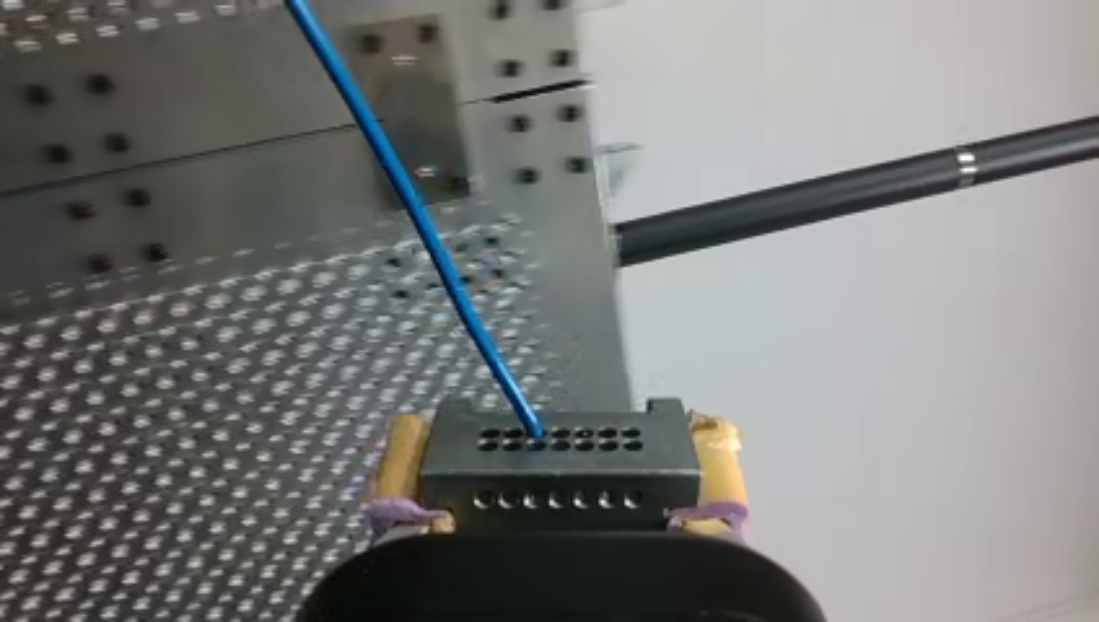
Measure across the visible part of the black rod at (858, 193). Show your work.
True size ≈ 2.8 cm
Endpoints: (854, 172), (863, 212)
Apparent size = √((863 − 854)² + (212 − 172)²) = 41 px
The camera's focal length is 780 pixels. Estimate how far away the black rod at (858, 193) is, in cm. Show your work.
Depth = focal length × true size / apparent size = 780 × 2.8 / 41 = 53.3 cm
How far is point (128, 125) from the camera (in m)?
0.416
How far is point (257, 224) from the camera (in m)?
0.442
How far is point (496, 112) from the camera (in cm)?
44.6
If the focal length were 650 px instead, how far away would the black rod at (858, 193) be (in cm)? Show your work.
Depth = focal length × true size / apparent size = 650 × 2.8 / 41 = 44.4 cm
